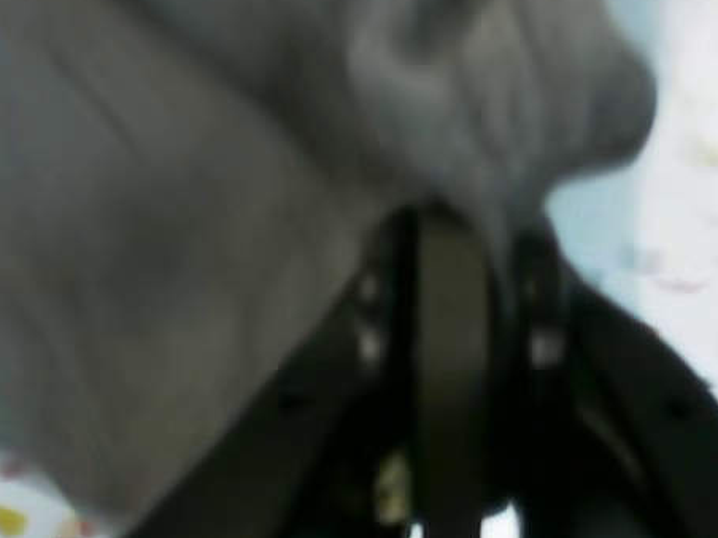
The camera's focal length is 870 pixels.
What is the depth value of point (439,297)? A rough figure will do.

Point (439,297) sits 9 cm from the camera.

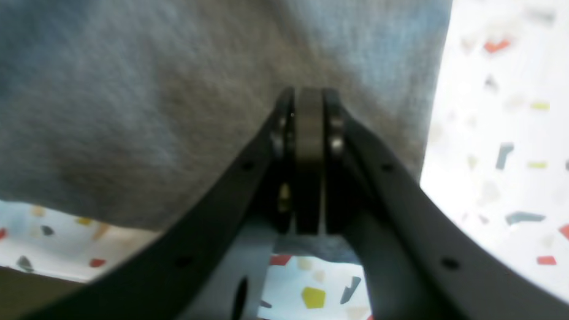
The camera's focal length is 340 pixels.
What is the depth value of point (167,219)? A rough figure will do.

Point (167,219) sits 20 cm from the camera.

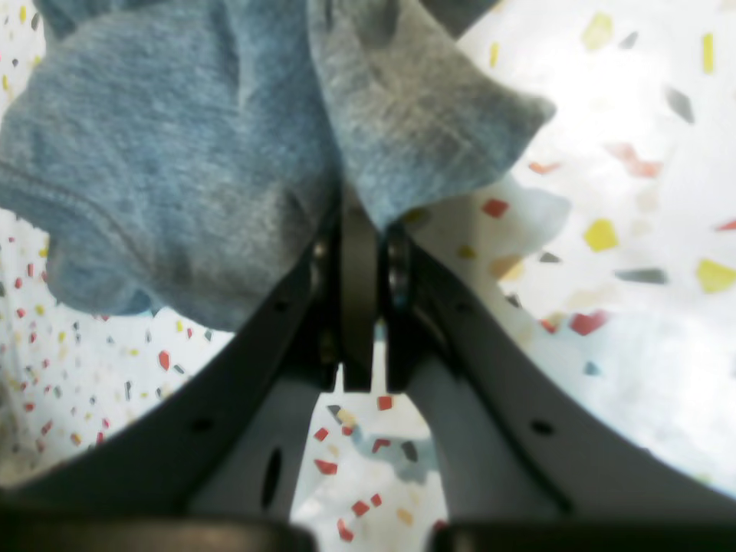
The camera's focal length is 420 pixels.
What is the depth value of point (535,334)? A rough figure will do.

Point (535,334) sits 17 cm from the camera.

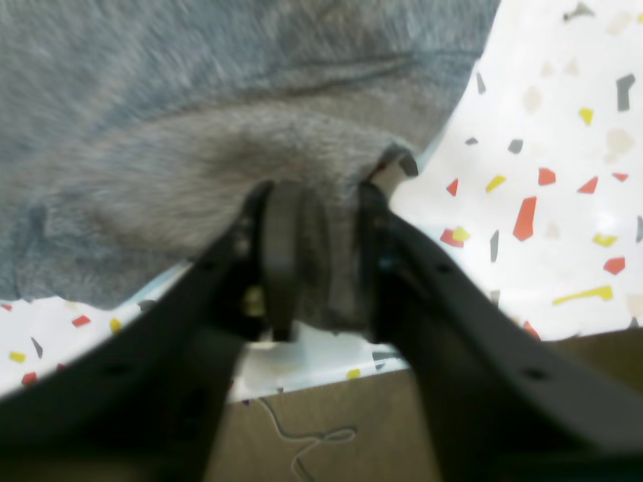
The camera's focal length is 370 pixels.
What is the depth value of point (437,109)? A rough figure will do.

Point (437,109) sits 15 cm from the camera.

